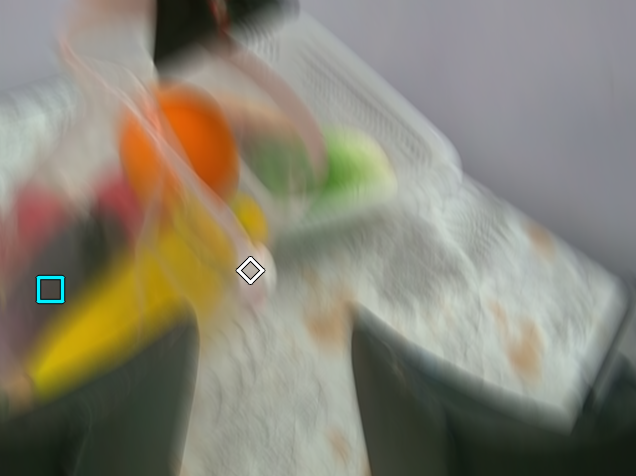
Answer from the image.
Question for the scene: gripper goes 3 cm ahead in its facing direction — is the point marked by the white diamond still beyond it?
Yes.
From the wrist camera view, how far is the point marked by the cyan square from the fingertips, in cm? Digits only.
19.7
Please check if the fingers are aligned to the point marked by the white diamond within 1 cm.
No.
